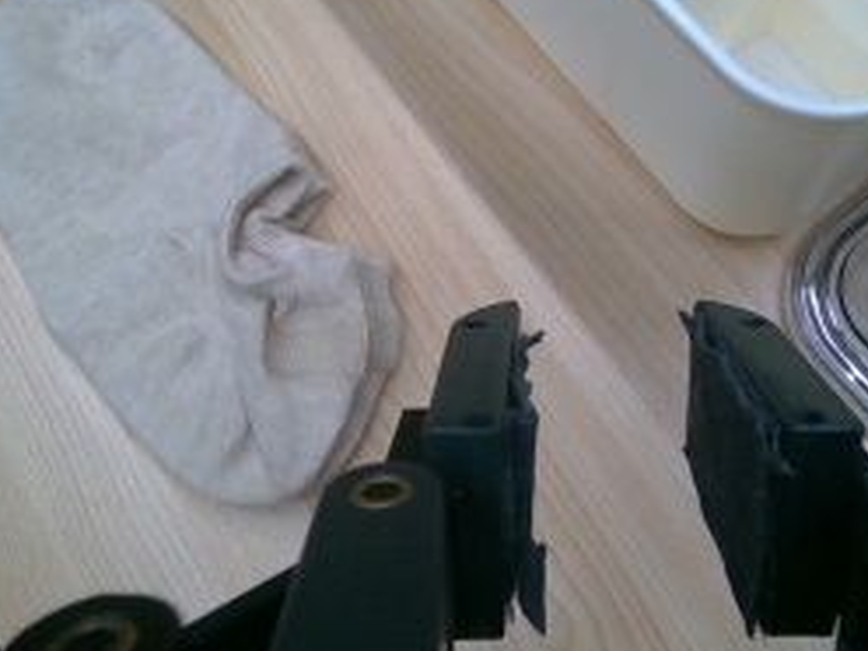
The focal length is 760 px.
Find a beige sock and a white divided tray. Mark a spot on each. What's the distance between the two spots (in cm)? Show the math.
Beige sock: pixel (218, 320), depth ≈ 21.5 cm
White divided tray: pixel (775, 26), depth ≈ 22.7 cm
Difference in the image plane ≈ 18.4 cm
Depth difference = 22.7 - 21.5 = 1.2 cm
Distance = √(difference in the image plane² + depth difference²) = √(18.4² + 1.2²) = 18.4 cm
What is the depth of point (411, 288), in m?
0.22
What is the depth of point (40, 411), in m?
0.21
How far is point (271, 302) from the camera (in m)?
0.22
